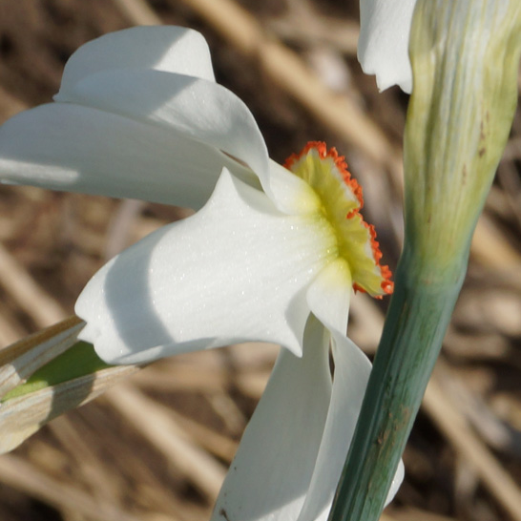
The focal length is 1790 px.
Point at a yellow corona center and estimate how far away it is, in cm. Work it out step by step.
Location: (344, 216)
Edge pixels: (308, 143), (384, 296)
Apparent size = √((384 - 308)² + (296 - 143)²) = 171 px
True size ≈ 1.7 cm
Depth = focal length · true size / apparent size = 1790 · 1.7 / 171 = 17.8 cm
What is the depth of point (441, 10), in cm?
15.3
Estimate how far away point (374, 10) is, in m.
0.185
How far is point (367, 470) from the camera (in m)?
0.150
